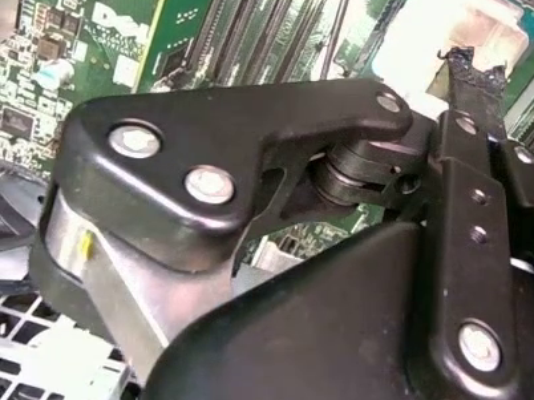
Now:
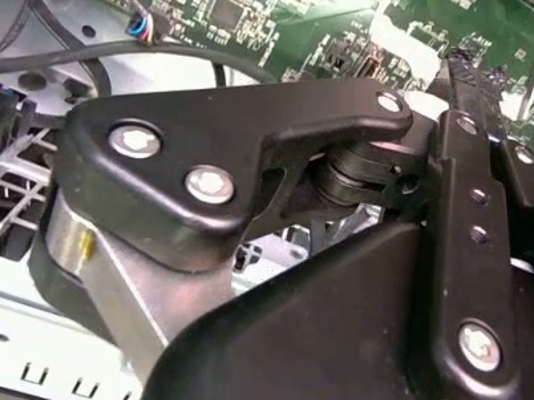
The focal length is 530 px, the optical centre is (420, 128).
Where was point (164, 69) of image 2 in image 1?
hidden
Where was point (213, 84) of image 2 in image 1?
hidden
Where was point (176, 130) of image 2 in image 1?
on the gripper
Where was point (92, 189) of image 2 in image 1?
on the gripper
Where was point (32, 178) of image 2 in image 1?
out of view
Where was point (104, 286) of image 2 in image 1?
on the gripper
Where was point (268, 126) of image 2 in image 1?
on the gripper
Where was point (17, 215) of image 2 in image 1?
out of view
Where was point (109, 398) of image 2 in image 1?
out of view
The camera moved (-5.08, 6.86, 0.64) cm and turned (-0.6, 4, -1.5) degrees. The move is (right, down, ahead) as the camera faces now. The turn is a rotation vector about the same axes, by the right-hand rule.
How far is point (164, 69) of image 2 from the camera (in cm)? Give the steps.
Match in image 1: hidden, so can't triangulate
Estimated depth ≈ 23.7 cm
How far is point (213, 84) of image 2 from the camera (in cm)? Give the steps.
Match in image 1: hidden, so can't triangulate
Estimated depth ≈ 24.2 cm
